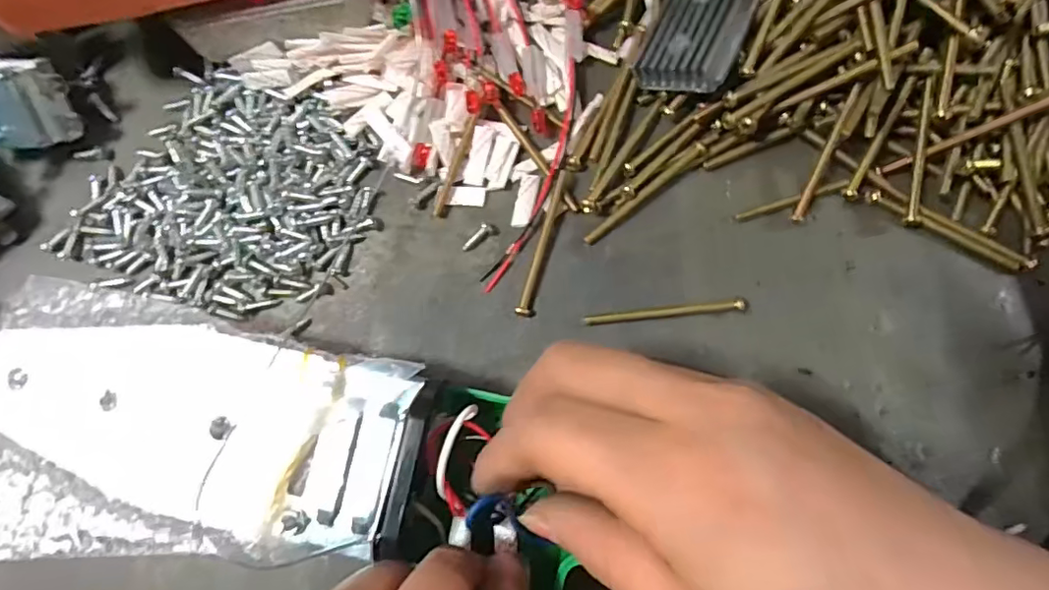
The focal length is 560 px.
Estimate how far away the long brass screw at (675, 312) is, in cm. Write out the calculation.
Edge pixels: (582, 319), (748, 304)
Physical size ~ 6.2 cm
Size in the image = sqrt((748 - 582)**2 + (319 - 304)**2) = 167 px
Distance from the camera = focal length * physical size / size in the image = 560 * 6.2 / 167 = 20.8 cm
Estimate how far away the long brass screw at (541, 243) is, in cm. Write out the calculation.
Edge pixels: (566, 170), (523, 316)
Physical size ~ 5.8 cm
Size in the image = sqrt((566 - 523)**2 + (316 - 170)**2) = 152 px
Distance from the camera = focal length * physical size / size in the image = 560 * 5.8 / 152 = 21.4 cm
